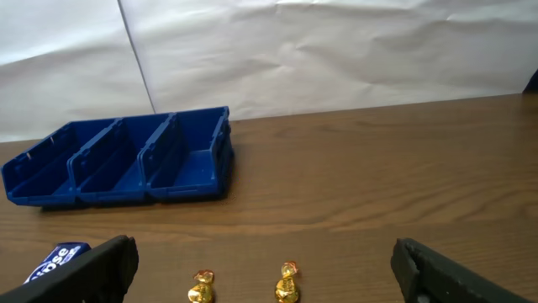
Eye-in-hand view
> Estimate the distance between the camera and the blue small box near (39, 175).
Depth: 16.6 inches.
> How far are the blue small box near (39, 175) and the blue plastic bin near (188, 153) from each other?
8.9 inches
